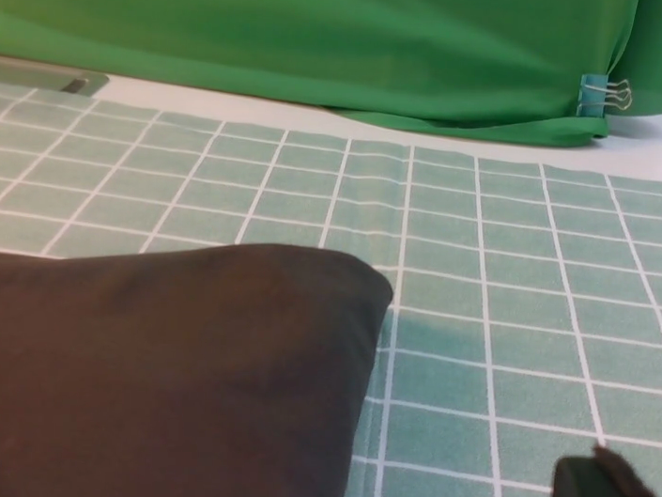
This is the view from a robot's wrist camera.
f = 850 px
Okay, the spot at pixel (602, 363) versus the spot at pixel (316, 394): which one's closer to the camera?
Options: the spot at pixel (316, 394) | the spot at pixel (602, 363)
the spot at pixel (316, 394)

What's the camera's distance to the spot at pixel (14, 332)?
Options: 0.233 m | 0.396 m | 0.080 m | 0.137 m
0.396 m

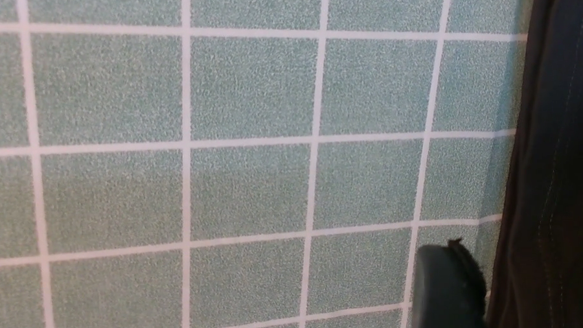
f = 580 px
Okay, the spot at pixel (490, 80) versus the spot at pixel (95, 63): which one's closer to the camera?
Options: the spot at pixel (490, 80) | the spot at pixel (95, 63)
the spot at pixel (95, 63)

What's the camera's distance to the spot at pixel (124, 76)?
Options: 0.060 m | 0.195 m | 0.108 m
0.195 m

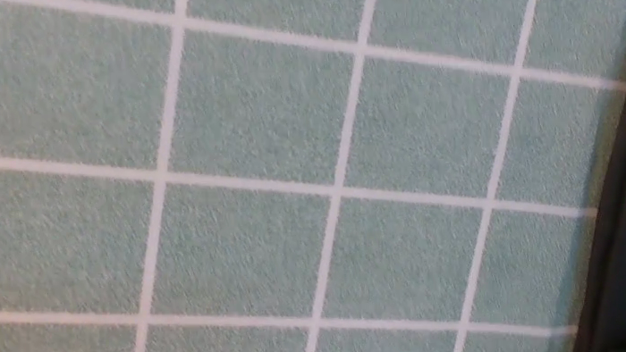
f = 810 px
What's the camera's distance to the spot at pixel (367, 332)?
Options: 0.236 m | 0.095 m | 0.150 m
0.236 m

